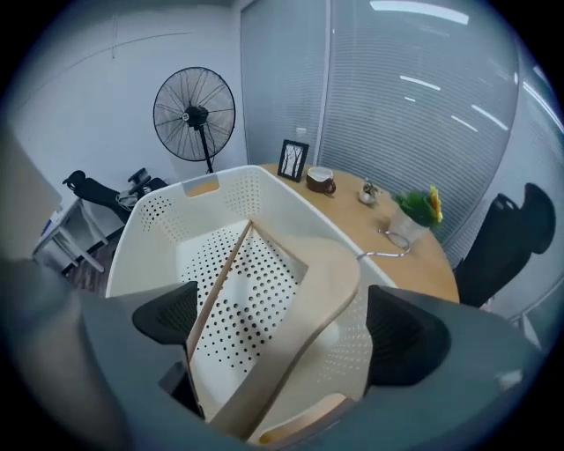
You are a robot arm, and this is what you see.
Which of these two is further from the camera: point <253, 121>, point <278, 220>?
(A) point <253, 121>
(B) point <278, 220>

A

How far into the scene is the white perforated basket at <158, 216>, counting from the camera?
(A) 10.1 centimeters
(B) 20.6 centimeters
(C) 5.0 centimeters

B

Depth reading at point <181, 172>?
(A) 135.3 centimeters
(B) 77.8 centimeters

A

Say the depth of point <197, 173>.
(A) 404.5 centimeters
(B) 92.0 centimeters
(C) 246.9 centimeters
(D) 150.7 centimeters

D

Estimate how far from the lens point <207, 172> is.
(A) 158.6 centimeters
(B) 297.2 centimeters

A

